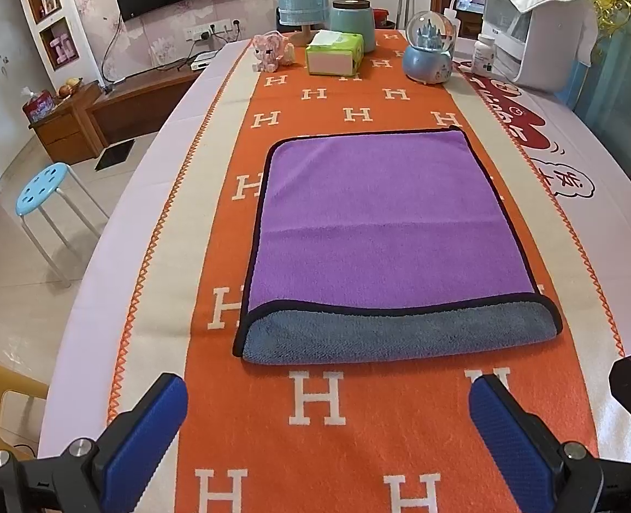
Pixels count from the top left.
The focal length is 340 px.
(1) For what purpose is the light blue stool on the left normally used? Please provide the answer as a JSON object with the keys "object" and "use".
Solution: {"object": "stool", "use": "sitting"}
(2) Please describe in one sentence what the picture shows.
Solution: Two blue-padded gripper fingers are positioned above a table with an orange runner patterned with the letter H, on which a purple and grey cloth with black edging lies with its near edge folded over, while various household items stand at the far end.
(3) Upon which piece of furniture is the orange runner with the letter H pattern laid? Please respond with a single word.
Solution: Table
(4) Estimate the distance from the camera to the orange cloth at <322, 436>. Tell me briefly.
Solution: Roughly 0.23 meters from the viewpoint.
